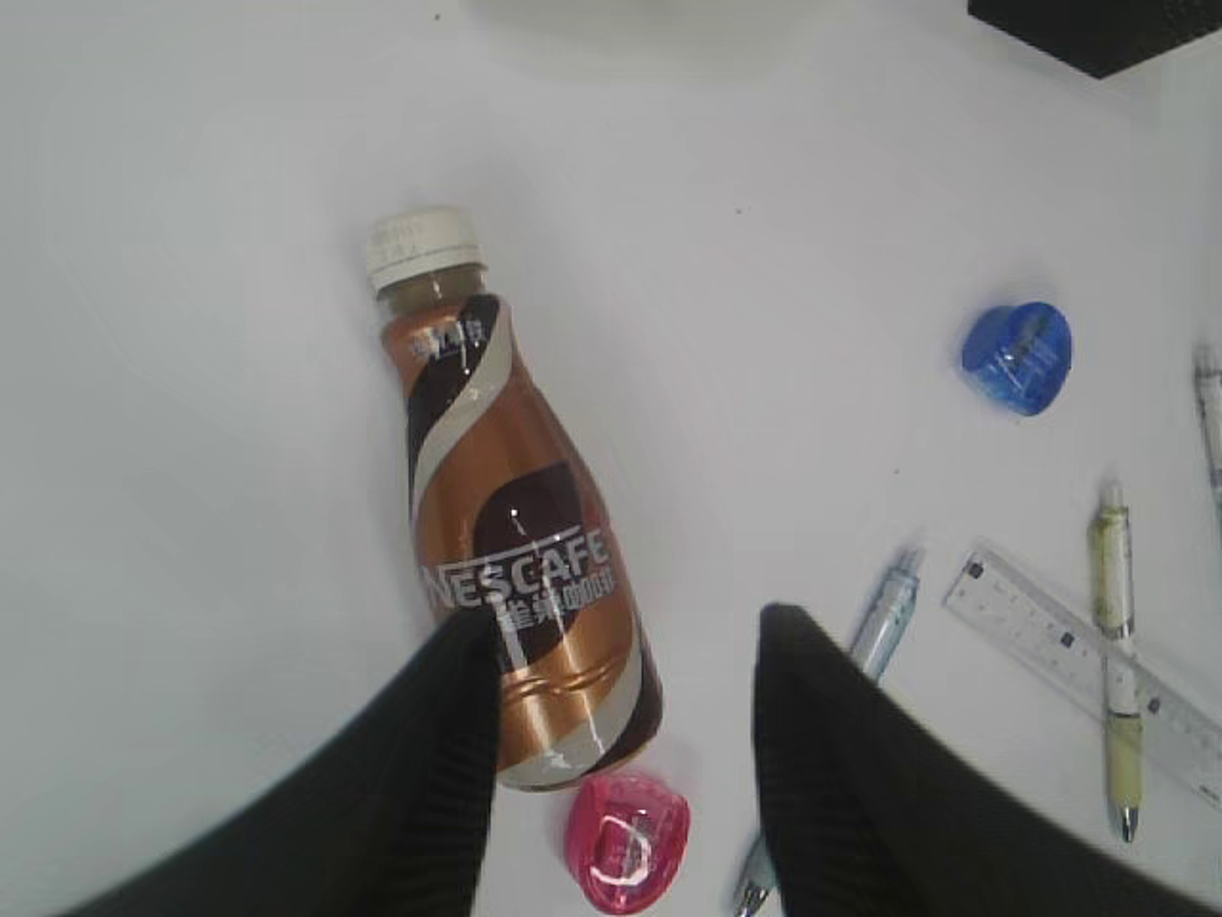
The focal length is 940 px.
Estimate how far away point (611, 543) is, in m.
0.27
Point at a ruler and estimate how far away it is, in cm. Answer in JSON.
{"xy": [1062, 648], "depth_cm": 37.7}
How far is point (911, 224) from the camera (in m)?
0.36
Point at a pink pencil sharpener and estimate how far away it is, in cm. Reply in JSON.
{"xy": [625, 839], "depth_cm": 30.5}
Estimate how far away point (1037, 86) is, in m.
0.38
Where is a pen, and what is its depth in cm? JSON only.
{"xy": [892, 606], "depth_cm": 34.8}
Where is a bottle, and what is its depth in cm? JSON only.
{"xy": [510, 533], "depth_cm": 25.2}
